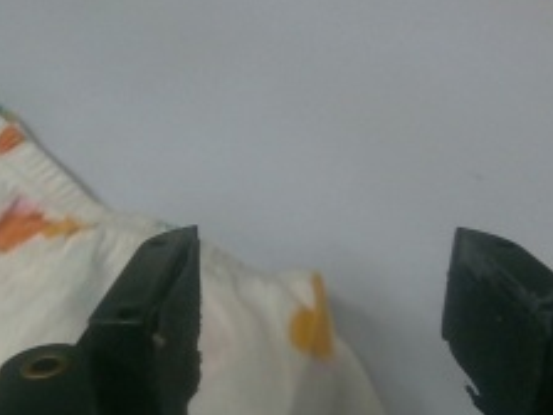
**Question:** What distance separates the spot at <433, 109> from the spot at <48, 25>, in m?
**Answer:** That's roughly 0.214 meters.

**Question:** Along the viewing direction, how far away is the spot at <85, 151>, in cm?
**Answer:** Roughly 23.8 centimeters.

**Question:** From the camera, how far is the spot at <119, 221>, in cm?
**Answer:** Its depth is about 19.4 centimeters.

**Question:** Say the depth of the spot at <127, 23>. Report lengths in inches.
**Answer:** It's 11.8 inches away.

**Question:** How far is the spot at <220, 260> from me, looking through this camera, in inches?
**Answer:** The camera is 7.2 inches from the spot at <220, 260>.

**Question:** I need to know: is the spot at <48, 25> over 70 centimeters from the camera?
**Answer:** no

